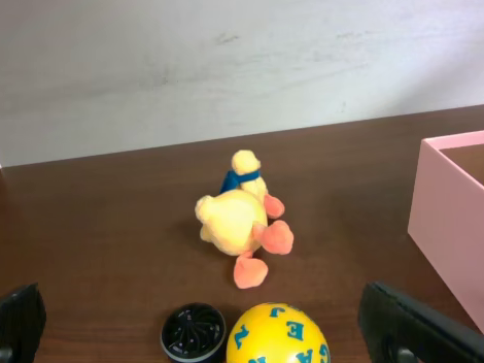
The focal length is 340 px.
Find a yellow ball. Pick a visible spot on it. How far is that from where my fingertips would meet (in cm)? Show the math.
Where the fingertips would meet: at (200, 300), depth ≈ 9.5 cm
Yellow ball: at (277, 337), depth ≈ 20.9 cm
Forward = object depth − fingertip depth = 20.9 − 9.5 = 11.4 cm
Right of the fingertips ≈ 4.7 cm
Down from the fingertips ≈ 6.4 cm
Distance = √(forward² + right² + down²) = √(11.4² + 4.7² + 6.4²) = 13.9 cm
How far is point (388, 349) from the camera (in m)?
0.083
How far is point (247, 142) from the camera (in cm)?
59.4
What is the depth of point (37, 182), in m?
0.625
